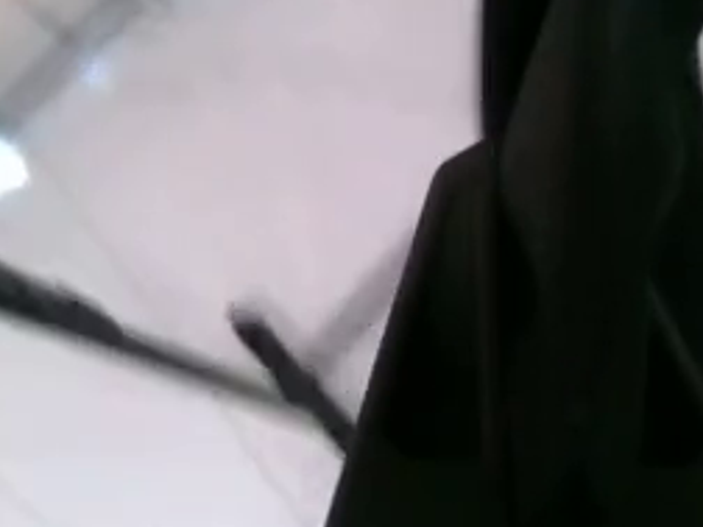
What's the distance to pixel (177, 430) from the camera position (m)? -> 1.254 m
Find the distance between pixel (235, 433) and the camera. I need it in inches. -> 48.0 in
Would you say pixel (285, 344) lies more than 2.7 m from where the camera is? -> No
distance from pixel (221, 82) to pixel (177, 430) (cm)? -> 53.2 cm
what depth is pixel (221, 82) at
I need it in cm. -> 141.7 cm
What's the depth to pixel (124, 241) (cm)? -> 138.7 cm
